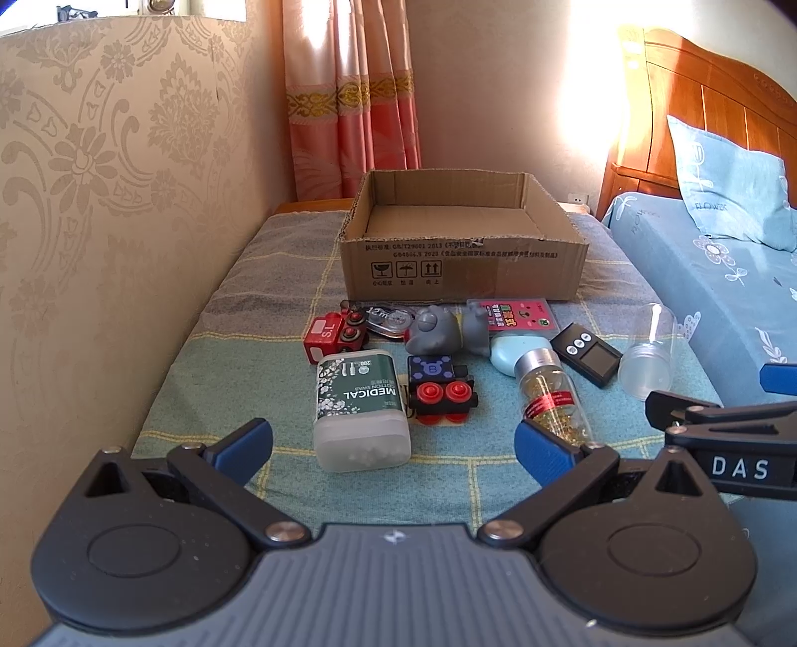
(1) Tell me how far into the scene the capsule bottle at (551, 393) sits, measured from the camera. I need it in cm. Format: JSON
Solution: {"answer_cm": 24.3}
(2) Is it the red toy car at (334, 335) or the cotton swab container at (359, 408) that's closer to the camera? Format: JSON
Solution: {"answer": "cotton swab container"}
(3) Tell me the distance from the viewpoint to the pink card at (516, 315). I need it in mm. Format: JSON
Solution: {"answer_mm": 358}
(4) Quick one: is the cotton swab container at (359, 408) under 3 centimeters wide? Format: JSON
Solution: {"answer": false}
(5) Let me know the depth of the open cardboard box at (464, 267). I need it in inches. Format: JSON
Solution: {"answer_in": 14.1}
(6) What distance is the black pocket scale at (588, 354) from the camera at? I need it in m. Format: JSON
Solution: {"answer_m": 0.318}
